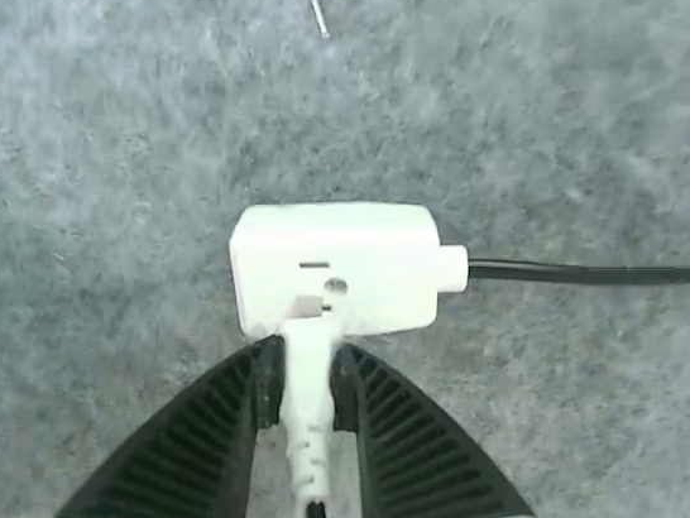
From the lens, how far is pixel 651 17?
0.120m

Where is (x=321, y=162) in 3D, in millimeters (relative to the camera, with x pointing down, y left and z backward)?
(-23, 6, -137)

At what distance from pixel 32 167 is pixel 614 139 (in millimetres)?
137

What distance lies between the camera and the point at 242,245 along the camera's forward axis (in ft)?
0.395

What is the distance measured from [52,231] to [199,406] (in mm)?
70

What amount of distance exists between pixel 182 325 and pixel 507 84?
10.2 cm

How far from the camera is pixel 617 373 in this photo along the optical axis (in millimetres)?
162

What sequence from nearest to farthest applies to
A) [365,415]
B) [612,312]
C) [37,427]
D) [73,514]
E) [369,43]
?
[73,514] → [365,415] → [369,43] → [612,312] → [37,427]

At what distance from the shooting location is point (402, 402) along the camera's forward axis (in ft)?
0.356

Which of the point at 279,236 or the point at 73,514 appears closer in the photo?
the point at 73,514

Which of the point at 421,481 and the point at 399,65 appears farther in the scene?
the point at 399,65

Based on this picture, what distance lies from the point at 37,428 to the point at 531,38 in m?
0.173

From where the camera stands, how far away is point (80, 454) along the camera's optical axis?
17.8 cm

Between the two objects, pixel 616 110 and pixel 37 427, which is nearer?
pixel 616 110

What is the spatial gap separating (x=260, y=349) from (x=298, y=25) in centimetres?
7.2

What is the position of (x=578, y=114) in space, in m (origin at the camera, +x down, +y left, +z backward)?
(-0.033, -0.052, -0.129)

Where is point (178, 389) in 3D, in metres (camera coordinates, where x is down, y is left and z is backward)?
(0.038, 0.048, -0.166)

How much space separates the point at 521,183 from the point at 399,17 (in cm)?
4.7

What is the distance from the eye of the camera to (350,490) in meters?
0.181

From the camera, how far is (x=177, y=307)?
0.153 meters

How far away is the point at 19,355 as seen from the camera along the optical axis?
0.528 feet

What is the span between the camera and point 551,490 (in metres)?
0.185

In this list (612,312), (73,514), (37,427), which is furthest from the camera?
(37,427)
